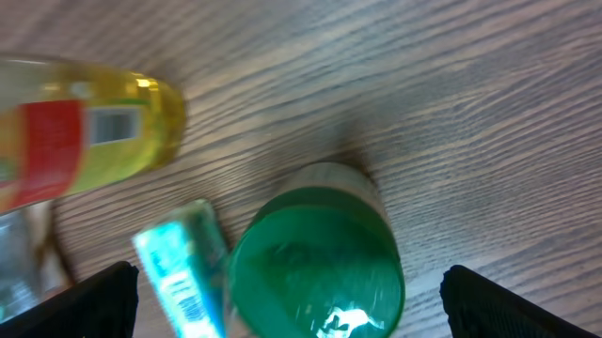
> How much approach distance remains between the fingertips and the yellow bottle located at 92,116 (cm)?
5.2 cm
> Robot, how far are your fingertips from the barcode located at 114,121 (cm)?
10.9 cm
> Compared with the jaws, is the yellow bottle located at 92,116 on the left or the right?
left
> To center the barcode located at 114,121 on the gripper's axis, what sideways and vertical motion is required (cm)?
left: 8.4 cm, up: 3.3 cm
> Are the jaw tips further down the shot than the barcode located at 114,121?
yes
